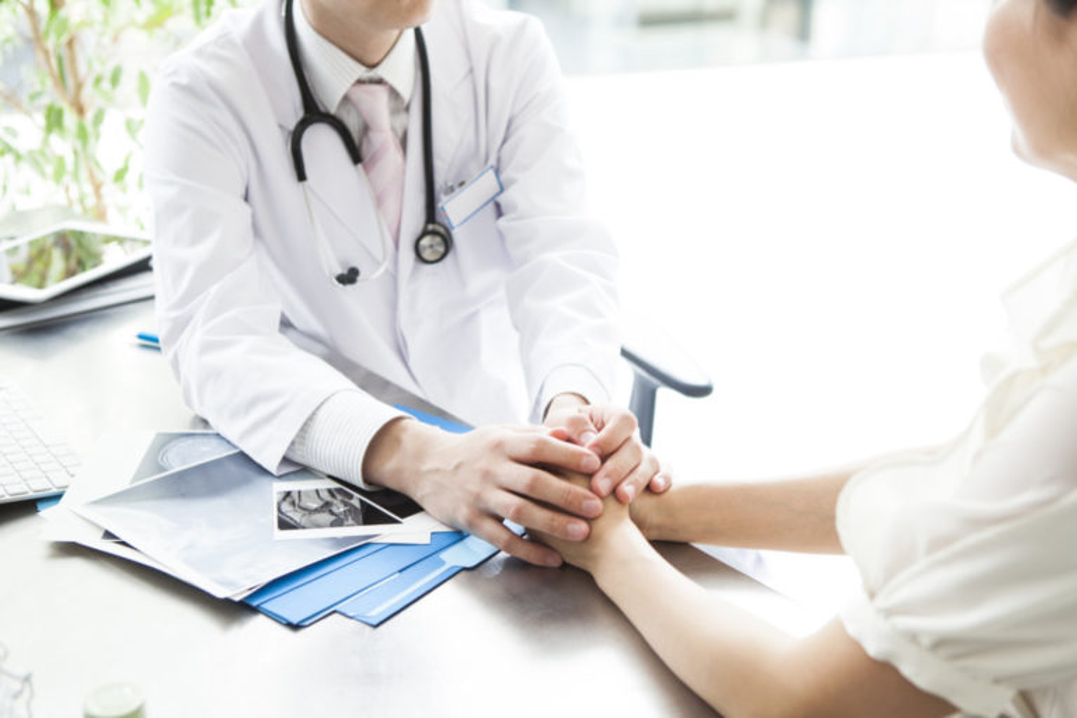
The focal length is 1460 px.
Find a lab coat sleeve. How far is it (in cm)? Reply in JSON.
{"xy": [225, 278], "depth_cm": 145.8}
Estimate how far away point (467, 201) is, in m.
1.623
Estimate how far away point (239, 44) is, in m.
1.535
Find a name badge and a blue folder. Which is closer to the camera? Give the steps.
Name badge: pixel (471, 198), depth: about 162.7 cm
Blue folder: pixel (373, 572), depth: about 119.4 cm
Comparison: 119.4 < 162.7
Answer: blue folder
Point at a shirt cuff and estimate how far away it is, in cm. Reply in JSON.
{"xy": [341, 435], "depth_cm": 131.8}
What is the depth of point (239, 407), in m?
1.370
